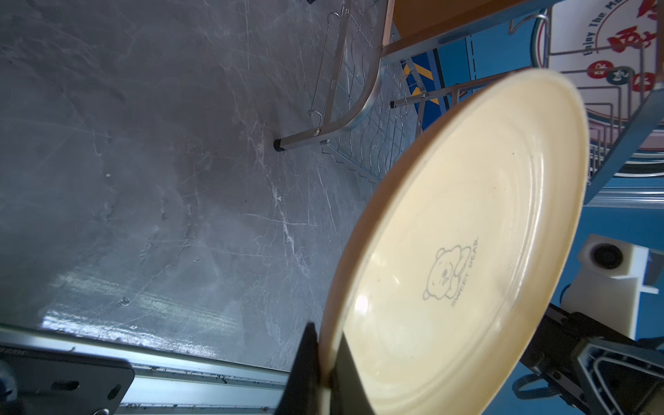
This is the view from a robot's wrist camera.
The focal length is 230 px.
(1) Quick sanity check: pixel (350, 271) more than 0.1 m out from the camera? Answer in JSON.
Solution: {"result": false}
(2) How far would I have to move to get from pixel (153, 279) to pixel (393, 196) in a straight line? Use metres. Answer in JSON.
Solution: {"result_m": 0.251}
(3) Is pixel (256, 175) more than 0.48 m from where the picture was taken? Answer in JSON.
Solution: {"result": false}
